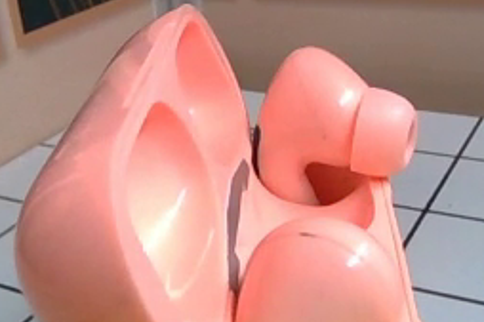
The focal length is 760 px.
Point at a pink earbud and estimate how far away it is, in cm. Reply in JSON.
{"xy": [319, 301], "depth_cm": 6.5}
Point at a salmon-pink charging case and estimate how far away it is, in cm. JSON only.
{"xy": [96, 216], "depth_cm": 5.7}
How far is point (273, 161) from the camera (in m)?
0.095
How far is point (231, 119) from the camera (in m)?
0.097
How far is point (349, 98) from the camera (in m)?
0.097
